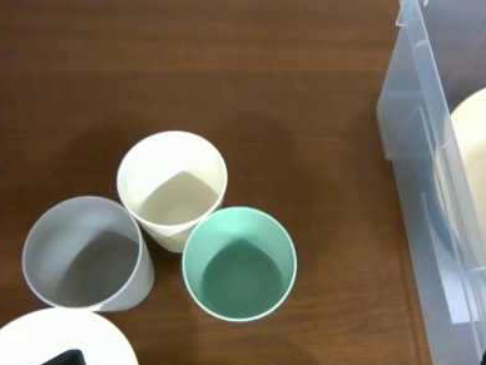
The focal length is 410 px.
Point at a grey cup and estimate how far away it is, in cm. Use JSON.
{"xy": [85, 261], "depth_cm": 32.8}
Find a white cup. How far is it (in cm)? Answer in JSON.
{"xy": [172, 169], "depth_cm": 33.2}
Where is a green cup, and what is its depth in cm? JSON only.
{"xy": [239, 256], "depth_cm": 34.8}
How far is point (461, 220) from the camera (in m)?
0.244
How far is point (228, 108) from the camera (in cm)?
41.3
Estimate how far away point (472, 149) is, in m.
0.382
